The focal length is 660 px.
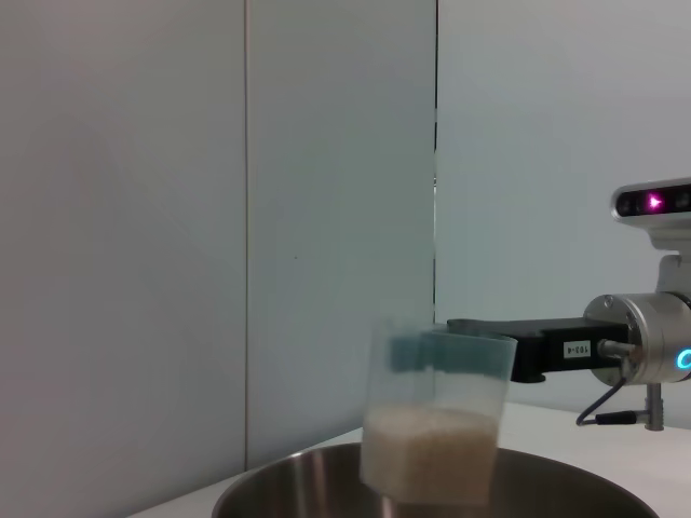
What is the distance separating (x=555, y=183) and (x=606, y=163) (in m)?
0.07

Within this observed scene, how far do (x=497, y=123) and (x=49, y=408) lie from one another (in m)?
0.66

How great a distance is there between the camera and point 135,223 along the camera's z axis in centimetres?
54.1

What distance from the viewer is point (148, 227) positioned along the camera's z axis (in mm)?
552

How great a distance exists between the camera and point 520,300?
0.89m

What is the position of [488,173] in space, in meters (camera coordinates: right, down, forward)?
(0.205, -0.121, 0.900)

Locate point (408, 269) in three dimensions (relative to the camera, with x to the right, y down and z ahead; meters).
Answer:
(0.096, 0.010, 0.895)

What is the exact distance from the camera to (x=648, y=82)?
779 millimetres

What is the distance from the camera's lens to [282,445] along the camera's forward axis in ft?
2.29

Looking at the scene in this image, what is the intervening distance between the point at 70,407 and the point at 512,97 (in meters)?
0.66

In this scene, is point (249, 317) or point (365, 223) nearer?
point (249, 317)

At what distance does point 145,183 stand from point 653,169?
22.93 inches

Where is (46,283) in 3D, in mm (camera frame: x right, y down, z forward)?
(-212, 16, 483)

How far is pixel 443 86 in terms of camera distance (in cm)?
93.2

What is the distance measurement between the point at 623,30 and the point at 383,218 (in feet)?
1.18

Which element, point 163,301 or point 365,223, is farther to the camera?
point 365,223

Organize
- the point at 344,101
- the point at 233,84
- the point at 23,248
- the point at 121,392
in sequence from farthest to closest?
1. the point at 344,101
2. the point at 233,84
3. the point at 121,392
4. the point at 23,248

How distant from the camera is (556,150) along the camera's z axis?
845 mm

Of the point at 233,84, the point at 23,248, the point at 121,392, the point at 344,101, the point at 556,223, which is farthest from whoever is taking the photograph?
the point at 556,223

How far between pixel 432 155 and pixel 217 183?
0.41m

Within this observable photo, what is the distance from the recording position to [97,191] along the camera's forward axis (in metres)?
0.51

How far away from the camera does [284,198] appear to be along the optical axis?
68.7 cm
